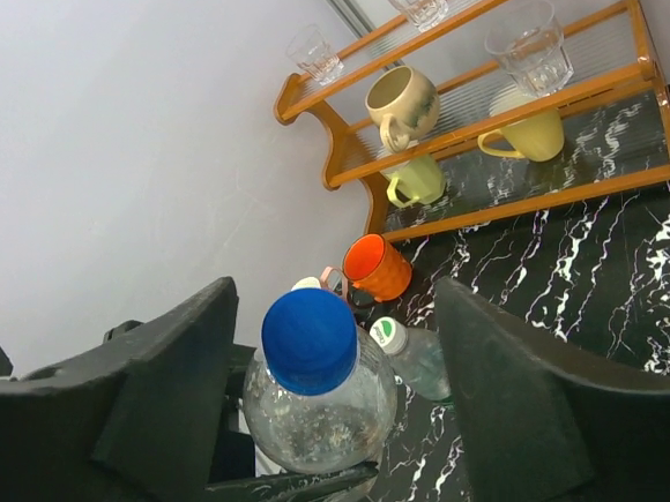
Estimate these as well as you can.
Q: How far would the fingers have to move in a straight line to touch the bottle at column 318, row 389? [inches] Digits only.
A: 1.2
